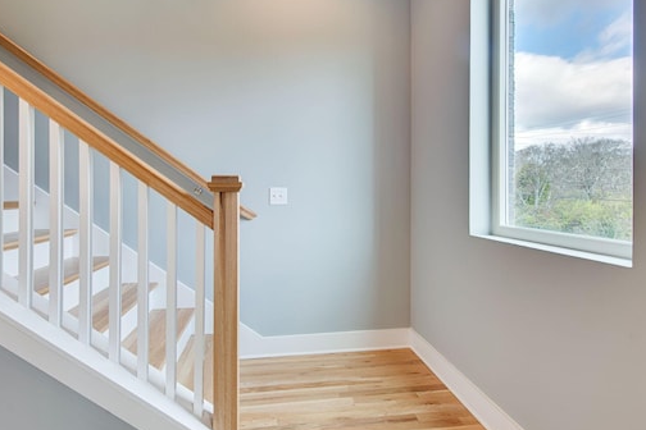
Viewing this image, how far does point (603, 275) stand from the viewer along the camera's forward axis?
1.21m

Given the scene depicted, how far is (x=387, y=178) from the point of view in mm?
2551

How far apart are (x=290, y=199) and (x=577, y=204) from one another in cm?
156

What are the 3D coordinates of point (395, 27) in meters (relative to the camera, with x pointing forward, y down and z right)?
(2.47, -1.30, 0.49)

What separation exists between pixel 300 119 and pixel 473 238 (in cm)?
130

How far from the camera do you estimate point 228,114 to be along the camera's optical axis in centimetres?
234

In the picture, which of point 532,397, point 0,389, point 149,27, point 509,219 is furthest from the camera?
point 149,27

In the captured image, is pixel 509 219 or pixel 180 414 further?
pixel 509 219

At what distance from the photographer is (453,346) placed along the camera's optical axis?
2.11 m

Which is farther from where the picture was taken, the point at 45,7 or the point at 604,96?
the point at 45,7

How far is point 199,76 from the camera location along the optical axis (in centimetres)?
229

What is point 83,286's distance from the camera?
121cm

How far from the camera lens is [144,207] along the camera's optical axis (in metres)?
1.25

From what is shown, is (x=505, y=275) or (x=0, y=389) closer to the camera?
(x=0, y=389)

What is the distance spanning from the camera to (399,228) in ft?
8.53

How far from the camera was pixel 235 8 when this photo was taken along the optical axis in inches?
90.1

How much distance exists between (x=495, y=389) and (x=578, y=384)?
488mm

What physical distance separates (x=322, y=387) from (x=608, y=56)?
1.97 metres

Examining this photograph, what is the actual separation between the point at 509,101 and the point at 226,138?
165 centimetres

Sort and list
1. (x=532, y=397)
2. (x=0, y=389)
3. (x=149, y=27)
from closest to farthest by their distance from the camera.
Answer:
(x=0, y=389) < (x=532, y=397) < (x=149, y=27)

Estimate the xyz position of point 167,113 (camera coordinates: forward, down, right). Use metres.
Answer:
(2.27, -0.66, -1.01)

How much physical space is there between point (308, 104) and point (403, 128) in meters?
0.68

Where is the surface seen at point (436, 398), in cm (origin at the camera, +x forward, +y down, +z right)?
(201, 96, 59)
